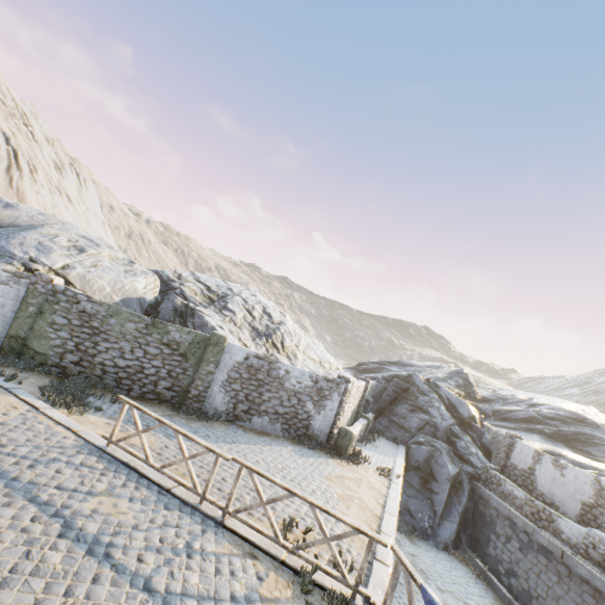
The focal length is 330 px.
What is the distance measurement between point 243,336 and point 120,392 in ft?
26.5

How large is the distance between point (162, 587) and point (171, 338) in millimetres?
9098

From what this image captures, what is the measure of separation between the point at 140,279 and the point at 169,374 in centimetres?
616

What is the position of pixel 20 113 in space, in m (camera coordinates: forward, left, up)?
(56.19, 45.57, 30.36)

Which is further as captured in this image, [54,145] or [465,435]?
[54,145]

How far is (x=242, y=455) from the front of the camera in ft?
34.7

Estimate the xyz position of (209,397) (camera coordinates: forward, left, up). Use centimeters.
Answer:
(1328, 368, -383)

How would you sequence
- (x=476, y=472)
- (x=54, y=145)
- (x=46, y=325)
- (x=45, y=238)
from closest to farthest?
(x=46, y=325) < (x=45, y=238) < (x=476, y=472) < (x=54, y=145)

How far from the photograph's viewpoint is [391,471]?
1447cm

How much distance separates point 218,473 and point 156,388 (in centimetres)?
532

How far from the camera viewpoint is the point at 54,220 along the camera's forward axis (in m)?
18.5

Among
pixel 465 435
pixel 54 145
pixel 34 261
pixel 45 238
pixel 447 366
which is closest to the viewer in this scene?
pixel 34 261

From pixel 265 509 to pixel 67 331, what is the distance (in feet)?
32.5

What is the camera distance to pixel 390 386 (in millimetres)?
23626

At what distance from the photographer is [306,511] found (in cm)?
844

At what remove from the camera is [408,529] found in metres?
16.5

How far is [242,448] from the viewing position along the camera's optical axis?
11186 millimetres

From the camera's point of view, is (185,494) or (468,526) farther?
(468,526)

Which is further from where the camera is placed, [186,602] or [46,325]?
[46,325]

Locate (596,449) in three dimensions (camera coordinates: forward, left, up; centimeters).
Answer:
(2335, -2149, -1082)

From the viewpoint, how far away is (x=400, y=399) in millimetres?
23131

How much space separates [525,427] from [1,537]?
30.2m

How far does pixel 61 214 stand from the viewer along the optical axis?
4064 cm
